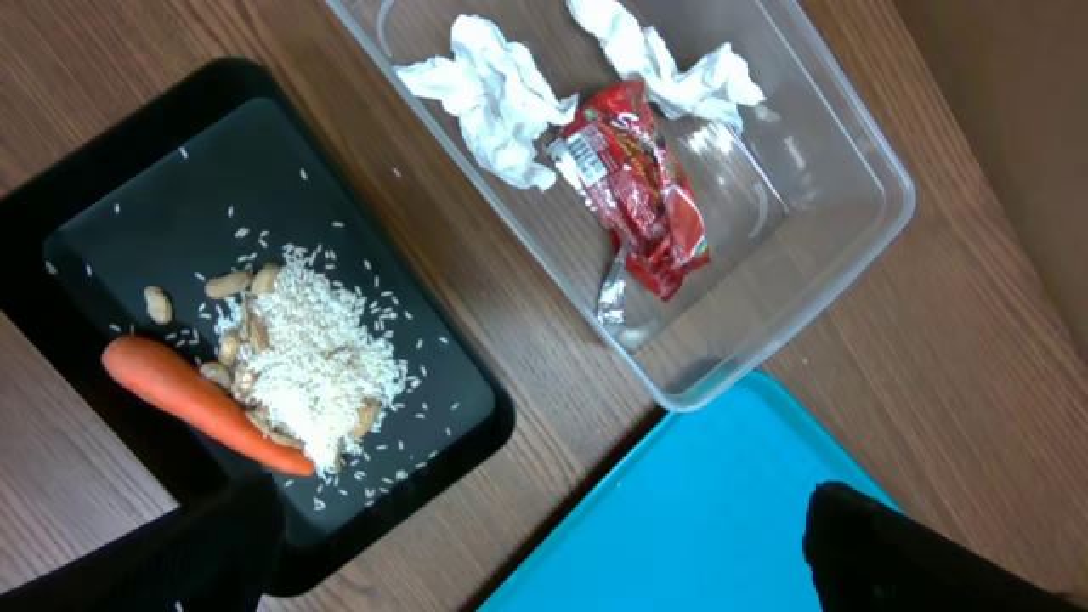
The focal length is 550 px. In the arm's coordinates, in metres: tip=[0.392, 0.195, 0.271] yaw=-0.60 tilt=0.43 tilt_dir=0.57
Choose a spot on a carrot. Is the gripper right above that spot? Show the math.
Carrot: pixel (196, 400)
Where the gripper would land: (472, 330)
Offset right in the picture ~ -0.161 m
Offset up in the picture ~ -0.037 m
Picture right, in the arm's axes = (cos(yaw), sin(yaw)) = (cos(-0.60), sin(-0.60)) = (0.825, -0.565)
Picture up, in the arm's axes = (-sin(yaw), cos(yaw)) = (0.565, 0.825)
Move = offset right * picture right + offset up * picture up = -0.161 * (0.825, -0.565) + (-0.037) * (0.565, 0.825) = (-0.154, 0.060) m
Goal = tip + move = (0.392, 0.195) + (-0.154, 0.060) = (0.238, 0.255) m
Distance to move = sqrt((-0.154)**2 + 0.060**2) = 0.165 m
Lined up (within 0.02 m)? 0.165 >= 0.02, so no
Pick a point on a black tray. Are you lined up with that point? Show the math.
Black tray: pixel (138, 223)
Where the gripper would land: (472, 330)
Offset right in the picture ~ -0.199 m
Offset up in the picture ~ 0.065 m
Picture right, in the arm's axes = (cos(yaw), sin(yaw)) = (cos(-0.60), sin(-0.60)) = (0.825, -0.565)
Picture up, in the arm's axes = (-sin(yaw), cos(yaw)) = (0.565, 0.825)
Move = offset right * picture right + offset up * picture up = -0.199 * (0.825, -0.565) + 0.065 * (0.565, 0.825) = (-0.127, 0.166) m
Goal = tip + move = (0.392, 0.195) + (-0.127, 0.166) = (0.265, 0.361) m
Distance to move = sqrt((-0.127)**2 + 0.166**2) = 0.209 m
Lined up (within 0.02 m)? 0.209 >= 0.02, so no
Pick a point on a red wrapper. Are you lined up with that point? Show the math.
Red wrapper: pixel (645, 204)
Where the gripper would land: (472, 330)
Offset right in the picture ~ 0.106 m
Offset up in the picture ~ 0.082 m
Picture right, in the arm's axes = (cos(yaw), sin(yaw)) = (cos(-0.60), sin(-0.60)) = (0.825, -0.565)
Picture up, in the arm's axes = (-sin(yaw), cos(yaw)) = (0.565, 0.825)
Move = offset right * picture right + offset up * picture up = 0.106 * (0.825, -0.565) + 0.082 * (0.565, 0.825) = (0.134, 0.008) m
Goal = tip + move = (0.392, 0.195) + (0.134, 0.008) = (0.526, 0.203) m
Distance to move = sqrt(0.134**2 + 0.008**2) = 0.134 m
Lined up (within 0.02 m)? 0.134 >= 0.02, so no
